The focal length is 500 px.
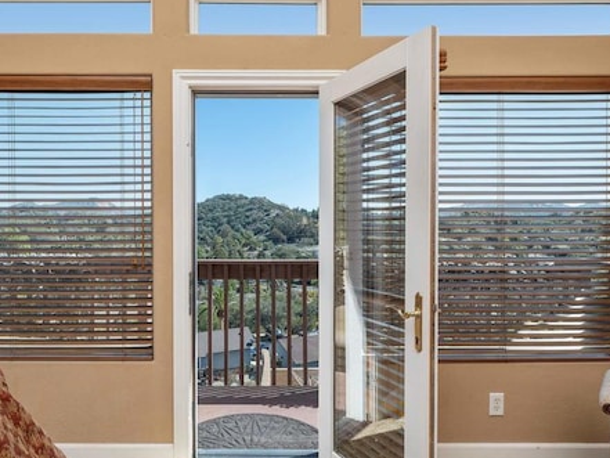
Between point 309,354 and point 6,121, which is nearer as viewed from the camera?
point 6,121

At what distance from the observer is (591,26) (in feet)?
9.63

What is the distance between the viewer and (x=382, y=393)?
229cm

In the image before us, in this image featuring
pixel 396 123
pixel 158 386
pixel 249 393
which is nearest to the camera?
pixel 396 123

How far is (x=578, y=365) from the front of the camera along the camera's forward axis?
2.74m

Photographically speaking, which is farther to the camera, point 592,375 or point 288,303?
point 288,303

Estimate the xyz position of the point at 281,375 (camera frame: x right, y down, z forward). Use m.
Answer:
(-0.19, 1.19, 4.02)

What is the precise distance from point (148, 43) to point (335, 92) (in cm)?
100

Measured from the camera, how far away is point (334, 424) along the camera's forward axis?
102 inches

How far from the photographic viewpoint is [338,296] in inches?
102

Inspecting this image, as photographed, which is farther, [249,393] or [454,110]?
[249,393]

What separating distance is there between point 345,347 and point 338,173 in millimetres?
889

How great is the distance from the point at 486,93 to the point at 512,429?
1783mm

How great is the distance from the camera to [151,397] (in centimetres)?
257

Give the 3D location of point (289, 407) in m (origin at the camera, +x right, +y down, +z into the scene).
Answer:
(-0.11, 1.29, 3.56)

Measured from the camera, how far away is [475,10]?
114 inches

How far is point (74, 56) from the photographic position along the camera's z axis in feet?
8.41

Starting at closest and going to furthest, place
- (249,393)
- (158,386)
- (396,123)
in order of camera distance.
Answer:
(396,123), (158,386), (249,393)

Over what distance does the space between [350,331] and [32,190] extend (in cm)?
182

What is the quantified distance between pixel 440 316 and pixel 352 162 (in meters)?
0.95

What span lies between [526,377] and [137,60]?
2637 millimetres

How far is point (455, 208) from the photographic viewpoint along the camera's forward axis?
2.73 metres

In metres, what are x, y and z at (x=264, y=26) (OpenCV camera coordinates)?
(-0.22, -1.10, 2.78)
